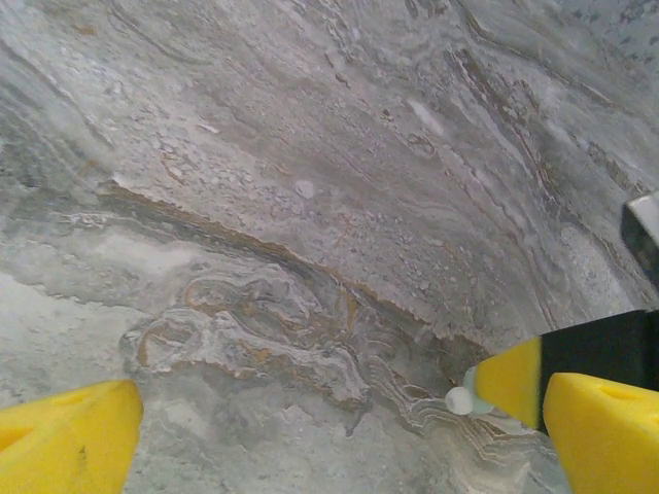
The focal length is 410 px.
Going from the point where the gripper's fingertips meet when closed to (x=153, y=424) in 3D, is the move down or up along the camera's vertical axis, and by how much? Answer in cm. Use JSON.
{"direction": "down", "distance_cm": 2.8}

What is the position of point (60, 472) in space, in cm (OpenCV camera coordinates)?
(-4.7, 3.9, 6.9)

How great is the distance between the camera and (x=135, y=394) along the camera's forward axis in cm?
9.1

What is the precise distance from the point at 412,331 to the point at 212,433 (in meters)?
0.106

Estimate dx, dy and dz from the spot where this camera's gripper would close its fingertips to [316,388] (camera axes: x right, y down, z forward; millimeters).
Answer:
(-9, 26, 82)

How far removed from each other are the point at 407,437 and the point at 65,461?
15.1 cm

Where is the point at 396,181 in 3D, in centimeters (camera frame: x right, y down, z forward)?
(3.7, -3.9, 23.7)

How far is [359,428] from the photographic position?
0.583 feet

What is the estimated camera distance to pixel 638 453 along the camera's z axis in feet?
0.214

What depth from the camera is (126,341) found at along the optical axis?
14.7 cm

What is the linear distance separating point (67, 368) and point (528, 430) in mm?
226

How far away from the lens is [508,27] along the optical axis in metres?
0.367

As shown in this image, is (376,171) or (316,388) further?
(376,171)

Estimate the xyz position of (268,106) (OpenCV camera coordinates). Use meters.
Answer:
(-0.035, -0.074, 0.211)

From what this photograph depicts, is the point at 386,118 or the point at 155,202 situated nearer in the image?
the point at 155,202

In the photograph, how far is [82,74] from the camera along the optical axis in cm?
17.1

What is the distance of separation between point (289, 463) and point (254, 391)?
0.031 m

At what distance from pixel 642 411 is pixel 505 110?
29.5 cm

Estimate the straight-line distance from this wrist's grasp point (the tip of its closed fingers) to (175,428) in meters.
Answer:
0.084

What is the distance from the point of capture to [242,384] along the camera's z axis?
0.528 ft

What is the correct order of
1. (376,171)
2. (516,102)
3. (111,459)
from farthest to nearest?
(516,102) → (376,171) → (111,459)

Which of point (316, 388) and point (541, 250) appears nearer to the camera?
point (316, 388)

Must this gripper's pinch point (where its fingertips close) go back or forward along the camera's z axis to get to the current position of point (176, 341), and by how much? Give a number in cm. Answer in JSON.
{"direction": "forward", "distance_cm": 6.2}

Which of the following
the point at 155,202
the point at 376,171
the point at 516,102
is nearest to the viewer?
the point at 155,202

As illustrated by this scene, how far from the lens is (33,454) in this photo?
6.3 centimetres

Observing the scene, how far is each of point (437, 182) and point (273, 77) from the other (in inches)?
4.54

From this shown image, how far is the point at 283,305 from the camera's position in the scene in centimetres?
18.0
